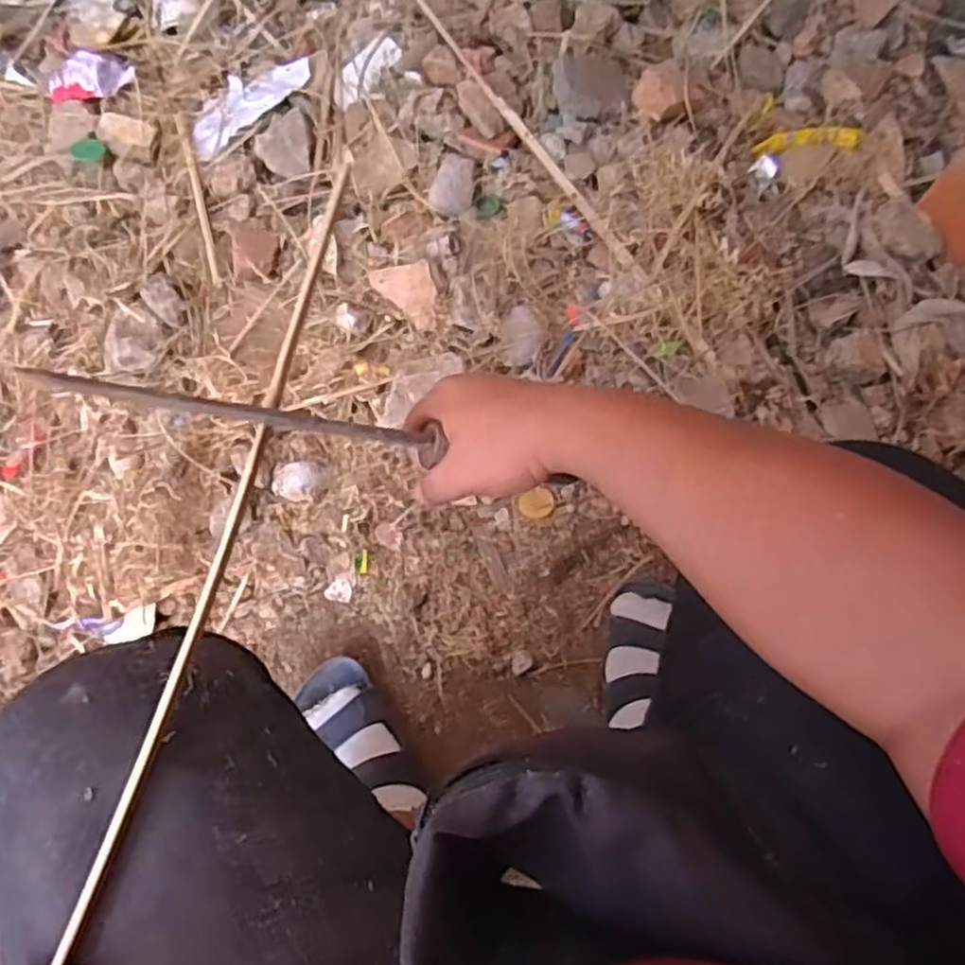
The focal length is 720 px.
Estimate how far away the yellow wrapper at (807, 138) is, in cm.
90.4
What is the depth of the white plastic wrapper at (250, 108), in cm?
94.8
